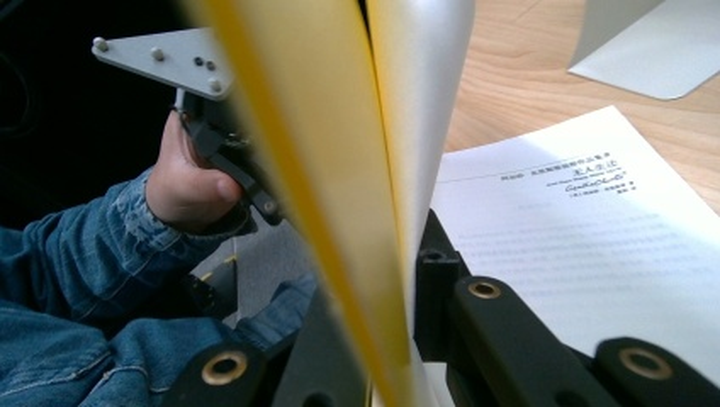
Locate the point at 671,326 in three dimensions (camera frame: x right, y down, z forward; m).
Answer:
(0.130, 0.051, 0.153)

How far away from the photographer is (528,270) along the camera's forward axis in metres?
0.201

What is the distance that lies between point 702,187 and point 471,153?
0.449 feet

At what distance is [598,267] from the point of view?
0.600 ft

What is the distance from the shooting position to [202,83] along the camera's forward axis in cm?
19.6

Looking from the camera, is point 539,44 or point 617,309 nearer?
point 617,309

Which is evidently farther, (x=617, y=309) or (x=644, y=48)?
(x=644, y=48)

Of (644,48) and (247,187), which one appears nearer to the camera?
(247,187)

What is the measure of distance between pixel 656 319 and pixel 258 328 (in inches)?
12.49

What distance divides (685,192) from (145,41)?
0.290 metres

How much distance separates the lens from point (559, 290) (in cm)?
18.5

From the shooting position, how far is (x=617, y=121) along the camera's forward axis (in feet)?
0.766

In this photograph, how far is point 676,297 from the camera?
0.519 ft

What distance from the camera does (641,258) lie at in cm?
17.5

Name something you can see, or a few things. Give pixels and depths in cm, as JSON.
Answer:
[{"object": "printed white page", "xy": [586, 229], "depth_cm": 19.8}]

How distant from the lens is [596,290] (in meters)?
0.176

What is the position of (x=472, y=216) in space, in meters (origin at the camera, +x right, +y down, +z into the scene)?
(0.075, 0.009, 0.245)

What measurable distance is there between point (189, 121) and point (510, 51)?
0.967 feet
